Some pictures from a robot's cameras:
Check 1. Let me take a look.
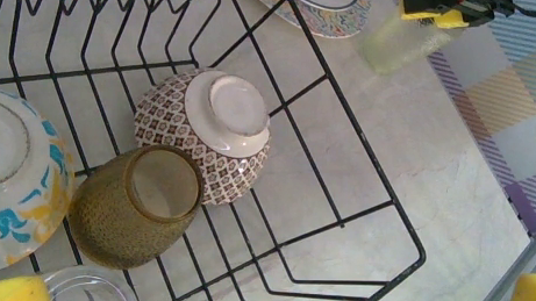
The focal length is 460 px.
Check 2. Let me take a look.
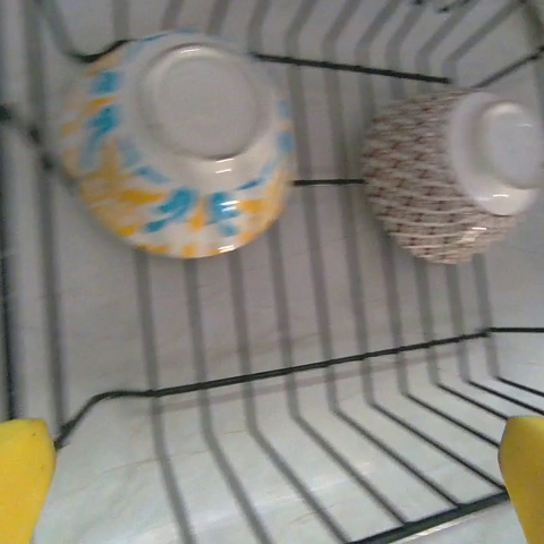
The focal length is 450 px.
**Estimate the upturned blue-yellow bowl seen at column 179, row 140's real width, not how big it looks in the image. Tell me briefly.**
About 10.9cm.

